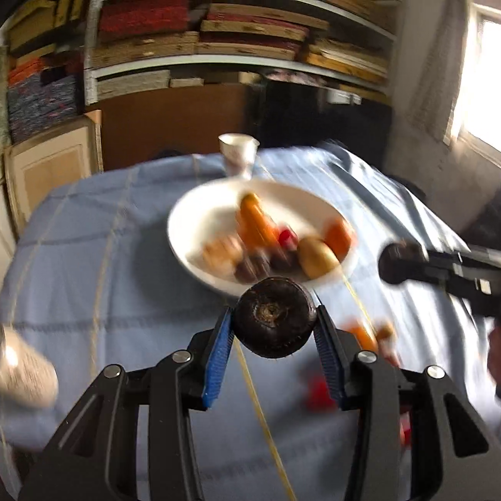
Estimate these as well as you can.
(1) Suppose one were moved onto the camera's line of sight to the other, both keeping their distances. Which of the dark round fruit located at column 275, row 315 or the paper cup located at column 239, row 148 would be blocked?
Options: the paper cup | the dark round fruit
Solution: the paper cup
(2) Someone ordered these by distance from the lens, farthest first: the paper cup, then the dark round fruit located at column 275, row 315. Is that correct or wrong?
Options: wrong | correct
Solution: correct
